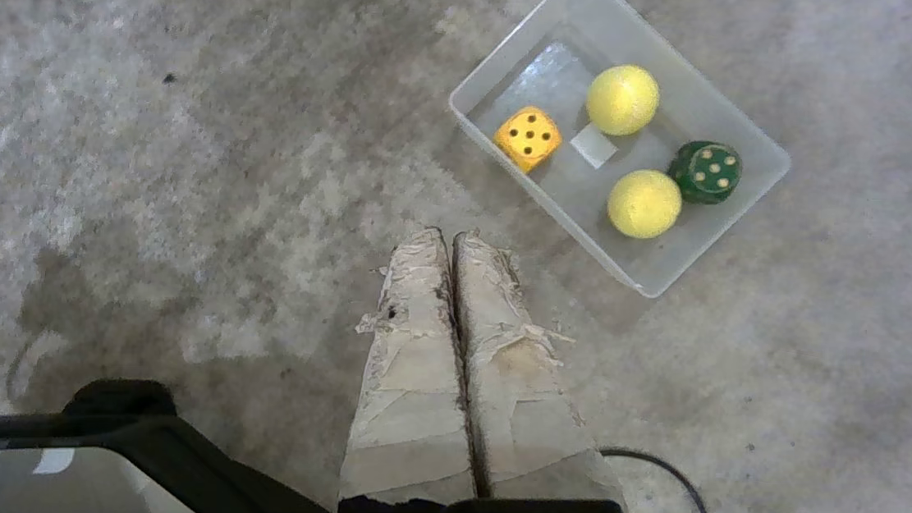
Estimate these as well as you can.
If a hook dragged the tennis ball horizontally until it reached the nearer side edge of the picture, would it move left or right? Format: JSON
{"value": "right"}
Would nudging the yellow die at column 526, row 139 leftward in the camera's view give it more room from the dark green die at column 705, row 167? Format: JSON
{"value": "yes"}
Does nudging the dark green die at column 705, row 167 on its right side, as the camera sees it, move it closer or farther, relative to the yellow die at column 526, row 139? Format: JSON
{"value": "closer"}
